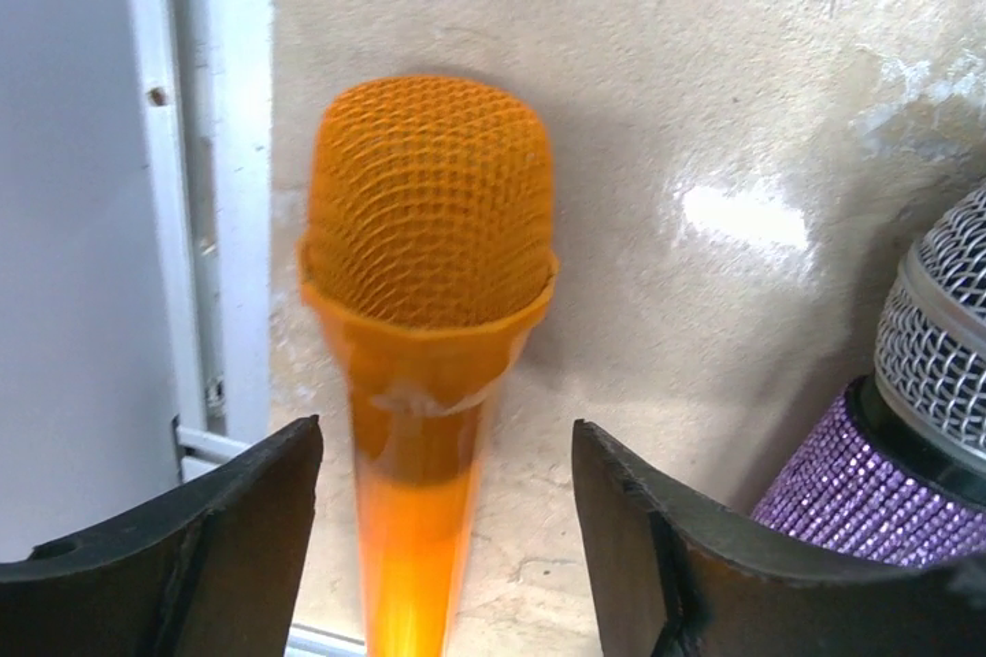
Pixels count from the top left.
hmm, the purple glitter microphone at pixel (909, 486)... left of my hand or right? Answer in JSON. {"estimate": "right"}
